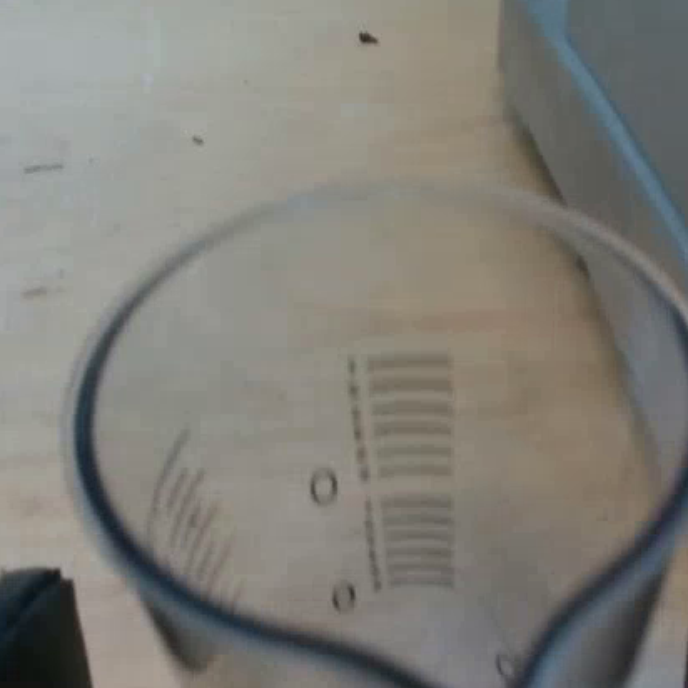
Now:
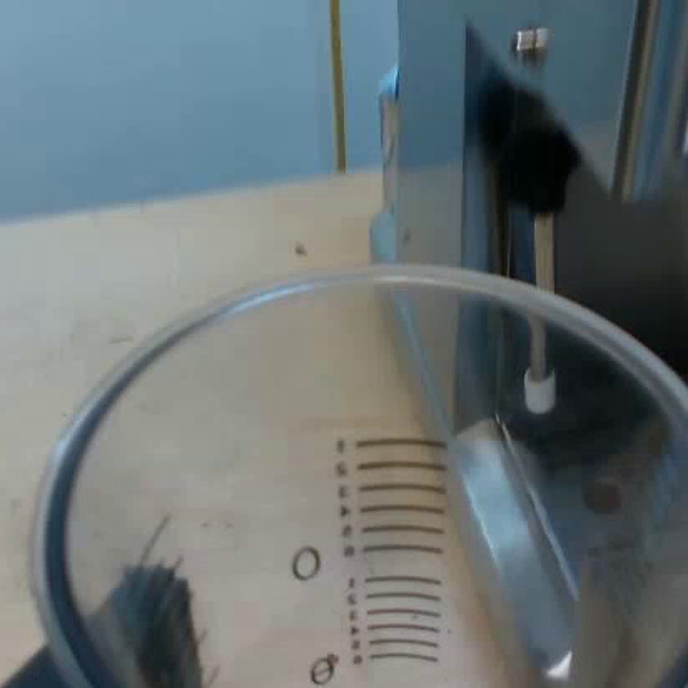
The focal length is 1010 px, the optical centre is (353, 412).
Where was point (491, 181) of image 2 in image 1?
out of view
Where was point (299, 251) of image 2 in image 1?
[366, 39]
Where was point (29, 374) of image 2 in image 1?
out of view
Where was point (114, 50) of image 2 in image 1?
out of view
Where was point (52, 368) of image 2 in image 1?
out of view
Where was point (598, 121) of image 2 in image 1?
out of view
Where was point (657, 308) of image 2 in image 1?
out of view
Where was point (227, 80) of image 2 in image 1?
out of view
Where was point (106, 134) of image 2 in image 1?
out of view
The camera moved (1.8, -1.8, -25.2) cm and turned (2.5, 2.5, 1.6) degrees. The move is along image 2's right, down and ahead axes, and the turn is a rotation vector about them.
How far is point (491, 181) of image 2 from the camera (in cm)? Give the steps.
In image 1: out of view, so can't triangulate
Depth by eye ≈ 35.5 cm
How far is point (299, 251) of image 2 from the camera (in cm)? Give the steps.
In image 1: (366, 39)
Lens distortion: small
Without the rotation = (366, 39) rotated by (-2.5, -2.5, -1.6) degrees = (312, 89)
Shift in y = 89 − 251 = -162 px
Pixels from centre = 89 − 412 = -323 px
Depth = (focal length × move down − pixels from centre × move ahead) / shift = (1010 × (-1.8) − (-323) × (-25.2)) / (-162) = (-1818 − 8139.6) / (-162) = -9957.6 / (-162) = 61.5 cm
